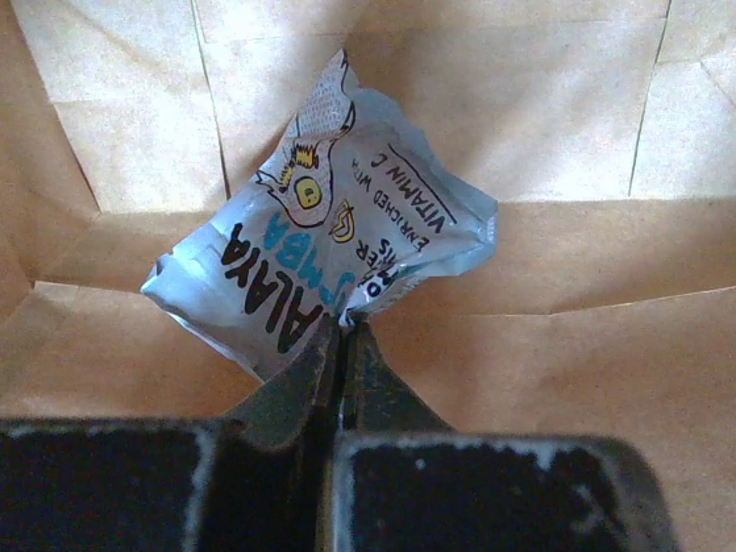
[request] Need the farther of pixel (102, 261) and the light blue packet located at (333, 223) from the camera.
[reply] pixel (102, 261)
